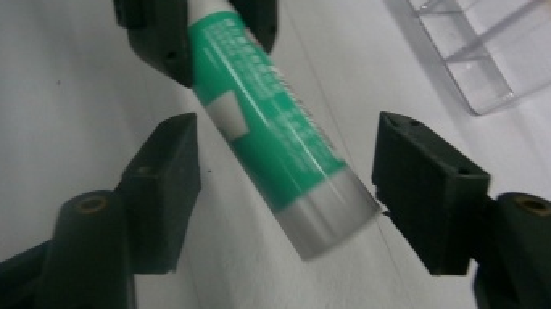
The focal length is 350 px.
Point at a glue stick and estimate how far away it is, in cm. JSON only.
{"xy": [321, 203], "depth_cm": 8.6}
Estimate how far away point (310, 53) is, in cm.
20.1
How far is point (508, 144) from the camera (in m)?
0.231
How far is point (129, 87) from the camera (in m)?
0.154
